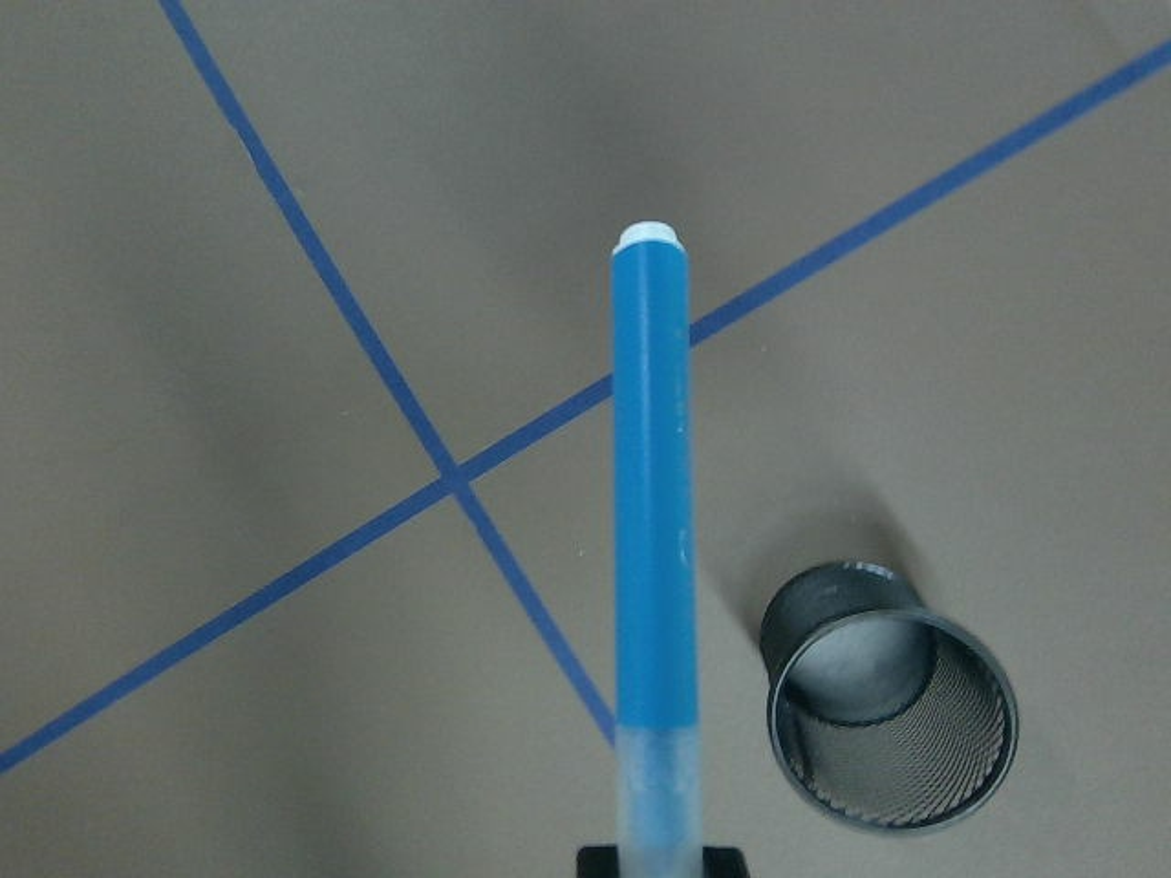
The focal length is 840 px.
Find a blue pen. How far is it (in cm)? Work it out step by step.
Location: (661, 833)
Edge pixels: (615, 550), (690, 549)
Size in pixels = √((690 − 615)² + (550 − 549)²) = 75 px
Actual size ≈ 1.4 cm
Distance = focal length × actual size ÷ size in pixels = 840 × 1.4 ÷ 75 = 15.7 cm
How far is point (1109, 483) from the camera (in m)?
0.396
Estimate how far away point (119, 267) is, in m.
0.456
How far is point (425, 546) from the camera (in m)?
0.445
